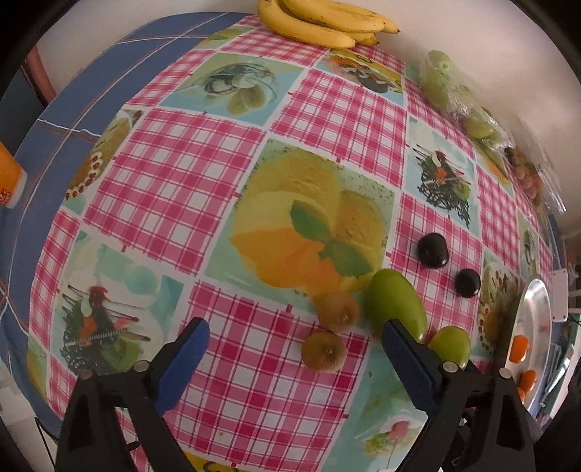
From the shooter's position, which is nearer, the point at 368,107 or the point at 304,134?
the point at 304,134

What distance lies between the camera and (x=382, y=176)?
16.9 centimetres

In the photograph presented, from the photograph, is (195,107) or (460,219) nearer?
(195,107)

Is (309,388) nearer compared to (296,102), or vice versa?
(309,388)

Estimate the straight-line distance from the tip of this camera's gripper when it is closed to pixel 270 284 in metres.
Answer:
0.023

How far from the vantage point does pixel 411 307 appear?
116mm

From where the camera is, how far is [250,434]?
0.363 feet

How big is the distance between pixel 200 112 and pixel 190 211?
0.096m

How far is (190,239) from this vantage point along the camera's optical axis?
0.132m

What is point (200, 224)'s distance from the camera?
13.6cm

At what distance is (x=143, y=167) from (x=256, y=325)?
0.146 m

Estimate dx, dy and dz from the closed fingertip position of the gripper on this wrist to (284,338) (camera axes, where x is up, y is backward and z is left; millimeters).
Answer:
(-16, 0, 6)

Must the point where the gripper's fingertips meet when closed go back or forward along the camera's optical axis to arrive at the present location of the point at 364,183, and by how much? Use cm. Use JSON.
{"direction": "forward", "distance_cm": 3.3}

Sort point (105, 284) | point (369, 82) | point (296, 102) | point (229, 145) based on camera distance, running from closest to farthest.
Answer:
point (105, 284)
point (229, 145)
point (296, 102)
point (369, 82)

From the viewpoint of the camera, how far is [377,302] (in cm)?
12.3

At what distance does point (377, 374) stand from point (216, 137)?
0.215 meters

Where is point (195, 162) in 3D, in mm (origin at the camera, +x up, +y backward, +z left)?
(69, -144, 73)

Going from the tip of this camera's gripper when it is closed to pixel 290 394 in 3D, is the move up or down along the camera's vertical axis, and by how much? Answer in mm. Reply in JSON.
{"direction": "down", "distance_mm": 54}

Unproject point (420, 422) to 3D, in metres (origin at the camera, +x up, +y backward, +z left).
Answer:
(-0.145, -0.130, -0.110)

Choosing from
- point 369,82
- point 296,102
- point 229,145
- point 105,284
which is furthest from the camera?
point 369,82

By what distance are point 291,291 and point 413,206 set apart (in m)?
0.127

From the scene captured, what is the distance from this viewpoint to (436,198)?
178 mm

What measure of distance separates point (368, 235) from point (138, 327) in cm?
17.2

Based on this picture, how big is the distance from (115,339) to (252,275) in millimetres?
110

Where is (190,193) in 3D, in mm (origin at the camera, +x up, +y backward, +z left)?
(43, -139, 72)

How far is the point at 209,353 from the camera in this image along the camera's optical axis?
0.394 feet

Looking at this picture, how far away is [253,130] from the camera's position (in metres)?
0.156
